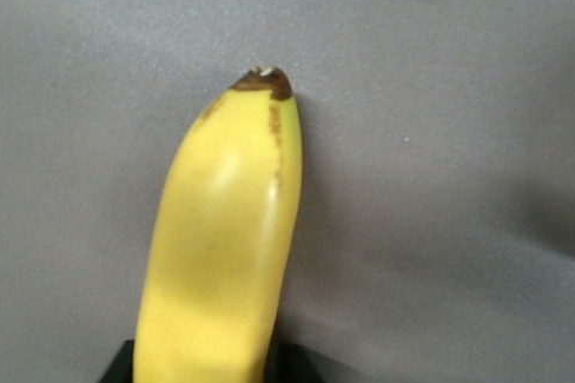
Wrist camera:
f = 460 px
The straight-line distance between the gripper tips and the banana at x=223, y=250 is 3 inches.
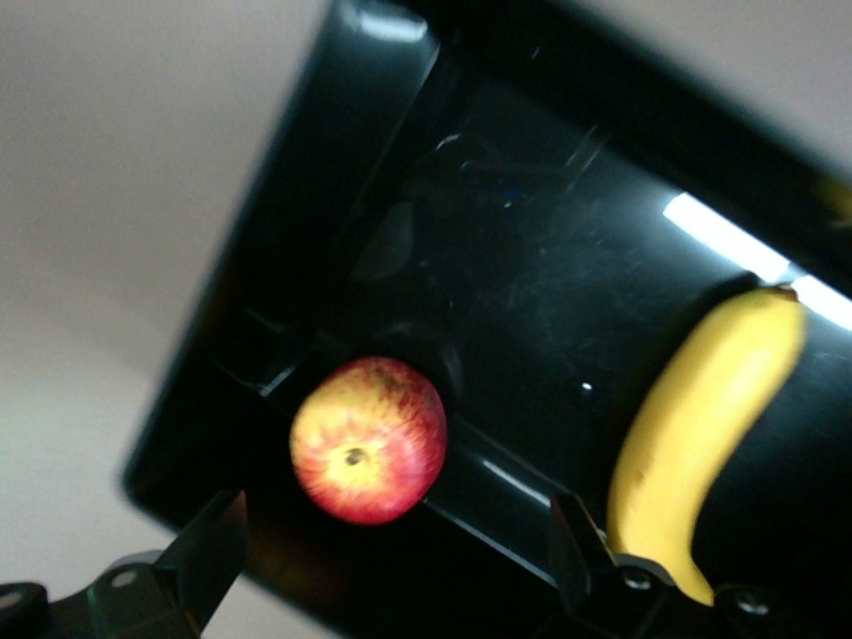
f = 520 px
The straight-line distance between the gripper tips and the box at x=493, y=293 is 5 inches.
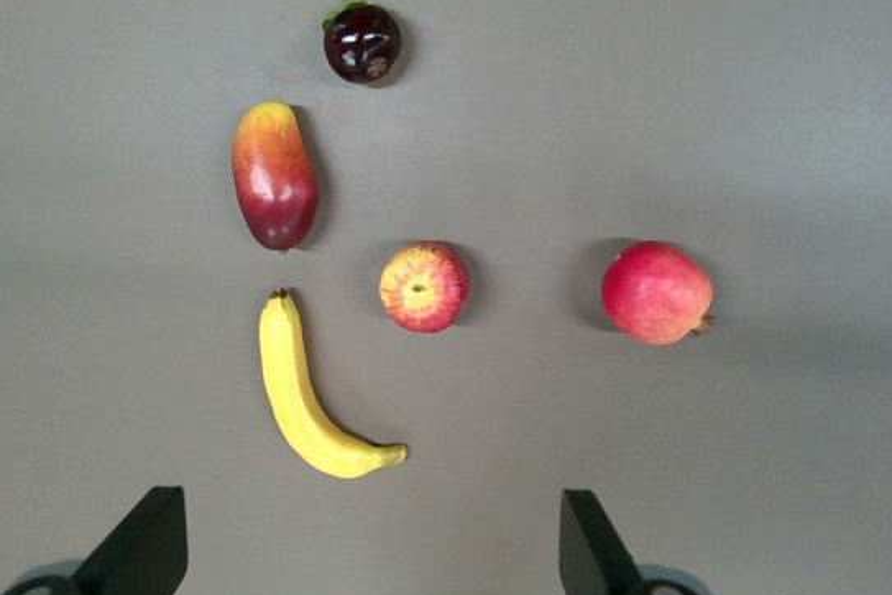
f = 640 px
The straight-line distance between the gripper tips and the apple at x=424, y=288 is 13 inches.
